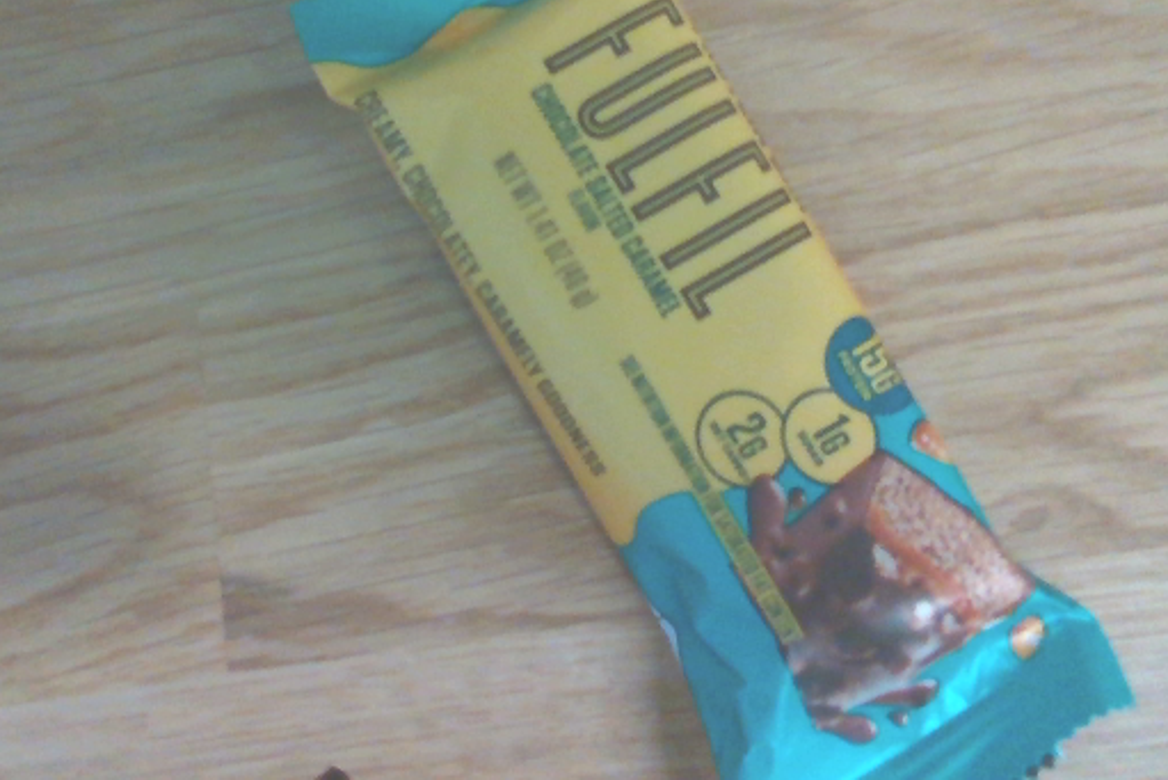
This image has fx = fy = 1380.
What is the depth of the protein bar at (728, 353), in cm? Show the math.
Real span ≈ 4.5 cm
Edges: (559, 451), (848, 284)
Span in the image = sqrt((848 - 559)^2 + (451 - 284)^2) = 334 px
Depth = focal length * real span / span in the image = 1380 * 4.5 / 334 = 18.6 cm
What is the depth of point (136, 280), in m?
0.206
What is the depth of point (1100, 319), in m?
0.205
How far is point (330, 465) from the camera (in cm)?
20.2
